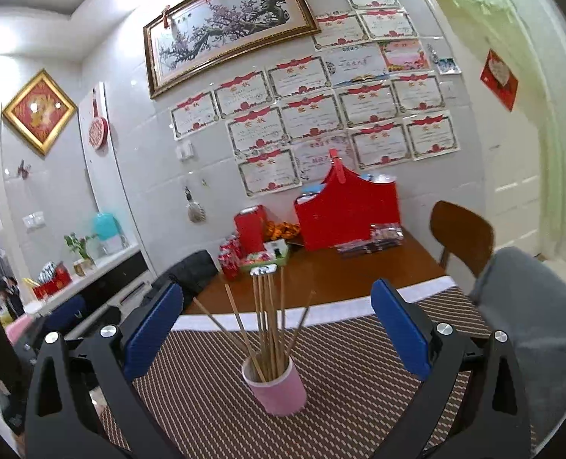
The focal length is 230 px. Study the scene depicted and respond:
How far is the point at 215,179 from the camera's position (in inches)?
44.86

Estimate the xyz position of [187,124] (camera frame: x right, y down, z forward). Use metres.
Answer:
(-0.501, -0.543, 1.064)

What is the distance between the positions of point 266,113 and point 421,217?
903 mm

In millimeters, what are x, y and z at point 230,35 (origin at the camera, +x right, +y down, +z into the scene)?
(-263, -970, 855)

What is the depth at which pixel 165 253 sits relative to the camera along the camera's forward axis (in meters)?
1.359

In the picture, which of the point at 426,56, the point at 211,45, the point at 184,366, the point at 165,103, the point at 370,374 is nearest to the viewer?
the point at 370,374

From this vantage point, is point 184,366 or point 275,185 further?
point 275,185

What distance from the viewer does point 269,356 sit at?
34.6 centimetres

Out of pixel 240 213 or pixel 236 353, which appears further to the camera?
pixel 240 213

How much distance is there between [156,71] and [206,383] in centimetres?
146.4

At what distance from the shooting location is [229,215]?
1.191 meters

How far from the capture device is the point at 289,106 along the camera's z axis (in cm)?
96.2

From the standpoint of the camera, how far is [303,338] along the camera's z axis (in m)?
0.498

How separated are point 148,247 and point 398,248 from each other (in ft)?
4.713

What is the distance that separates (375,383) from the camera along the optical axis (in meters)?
0.323

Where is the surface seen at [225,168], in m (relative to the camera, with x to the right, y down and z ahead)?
(-0.287, -0.301, 1.112)

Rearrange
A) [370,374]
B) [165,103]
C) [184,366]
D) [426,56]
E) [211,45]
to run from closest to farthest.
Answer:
[370,374], [184,366], [426,56], [211,45], [165,103]

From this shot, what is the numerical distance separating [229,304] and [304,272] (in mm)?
276

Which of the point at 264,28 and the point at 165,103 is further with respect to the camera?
the point at 165,103

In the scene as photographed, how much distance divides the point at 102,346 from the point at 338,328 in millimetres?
512

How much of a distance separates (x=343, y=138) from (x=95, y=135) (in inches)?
60.08

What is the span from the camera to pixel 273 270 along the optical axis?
0.858 m

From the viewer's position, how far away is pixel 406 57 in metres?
0.772
